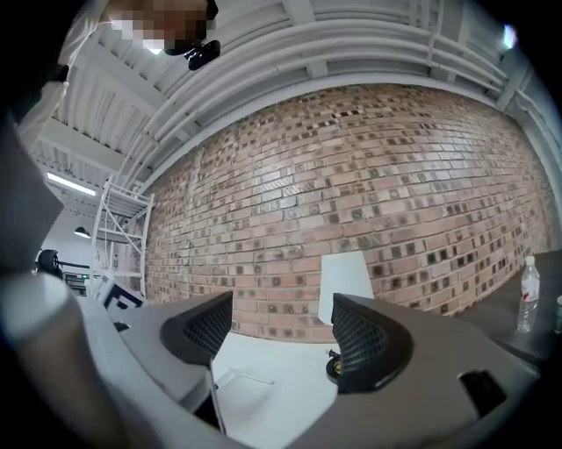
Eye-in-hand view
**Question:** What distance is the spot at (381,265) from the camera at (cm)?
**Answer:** The depth is 44 cm.

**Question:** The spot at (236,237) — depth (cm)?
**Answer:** Looks like 70 cm.

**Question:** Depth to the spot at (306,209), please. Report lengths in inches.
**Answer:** The depth is 24 in.

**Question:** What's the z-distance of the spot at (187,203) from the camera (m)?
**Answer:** Approximately 0.97 m.

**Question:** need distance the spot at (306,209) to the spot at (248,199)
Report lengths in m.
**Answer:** About 0.34 m, straight-line.

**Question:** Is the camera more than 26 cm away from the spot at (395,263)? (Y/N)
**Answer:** Y

